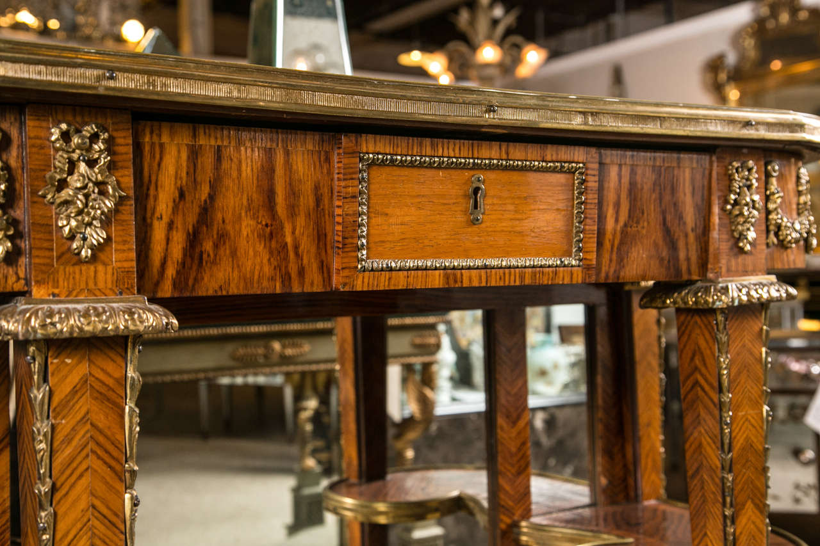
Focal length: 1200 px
**What is the true length of the table drawer, not its size in pixels?
(a) 3 inches
(b) 8 inches
(c) 5 inches**
(b)

**What depth would a depth sensor at the camera report for the table drawer?
(a) 11 inches
(b) 21 inches
(c) 39 inches
(d) 74 inches**
(c)

